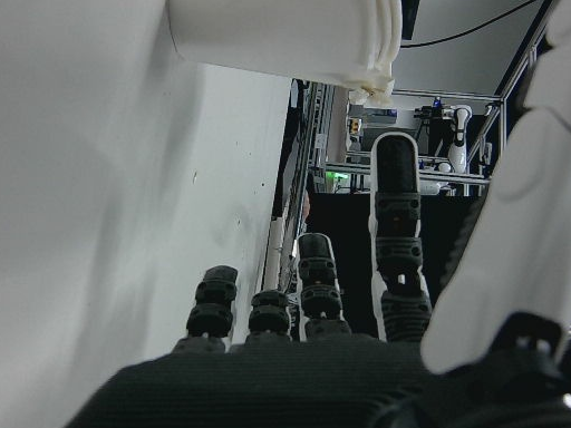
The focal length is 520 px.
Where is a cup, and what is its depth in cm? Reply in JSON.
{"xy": [279, 18], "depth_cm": 23.8}
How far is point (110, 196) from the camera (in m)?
0.210
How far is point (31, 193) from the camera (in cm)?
15.8
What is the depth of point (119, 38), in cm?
20.4
